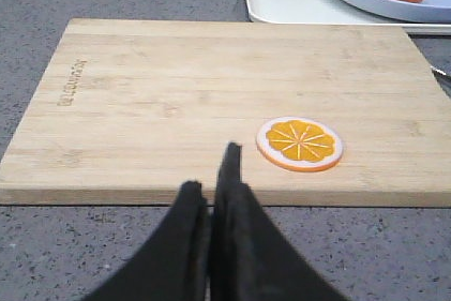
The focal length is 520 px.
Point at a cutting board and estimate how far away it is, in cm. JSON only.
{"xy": [139, 103], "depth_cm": 39.3}
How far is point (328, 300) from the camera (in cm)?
7.4
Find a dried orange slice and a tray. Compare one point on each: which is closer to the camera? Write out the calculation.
Dried orange slice: at (301, 145), depth ≈ 35.2 cm
Tray: at (299, 1), depth ≈ 61.3 cm
Depths: 35.2 < 61.3
Closer to the camera: dried orange slice
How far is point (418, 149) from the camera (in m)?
0.359
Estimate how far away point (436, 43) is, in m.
0.536
